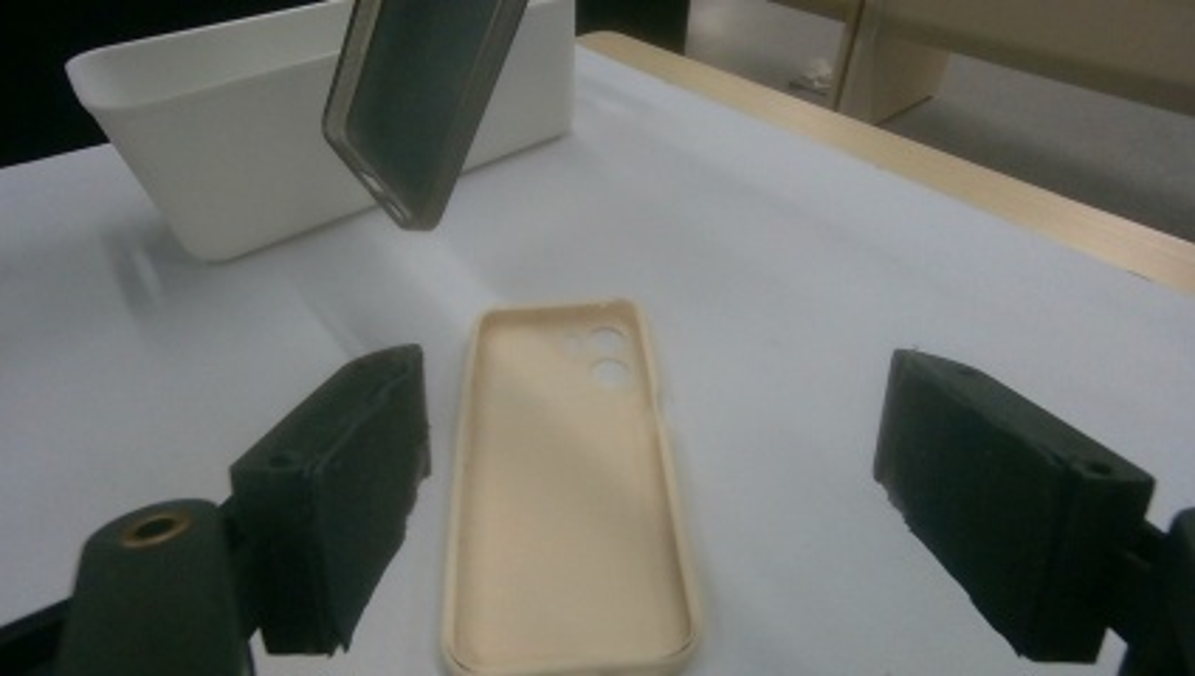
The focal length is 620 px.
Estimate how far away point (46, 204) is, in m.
0.388
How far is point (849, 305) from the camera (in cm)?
30.6
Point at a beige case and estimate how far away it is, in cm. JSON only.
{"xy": [570, 590], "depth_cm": 20.4}
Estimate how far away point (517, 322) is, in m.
0.299
